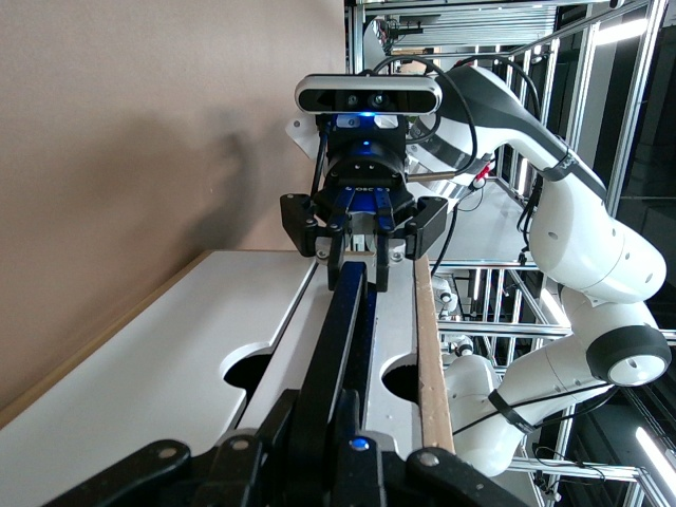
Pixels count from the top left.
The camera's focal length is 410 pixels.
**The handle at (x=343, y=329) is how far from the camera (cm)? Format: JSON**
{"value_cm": 19.1}

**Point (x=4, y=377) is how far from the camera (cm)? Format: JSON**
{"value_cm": 19.6}

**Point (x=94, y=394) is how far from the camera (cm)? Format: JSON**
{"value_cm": 21.3}

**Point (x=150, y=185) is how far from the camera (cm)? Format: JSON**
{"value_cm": 30.5}

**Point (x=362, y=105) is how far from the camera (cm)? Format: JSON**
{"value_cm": 31.4}

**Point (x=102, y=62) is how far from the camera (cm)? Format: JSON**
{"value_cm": 25.4}

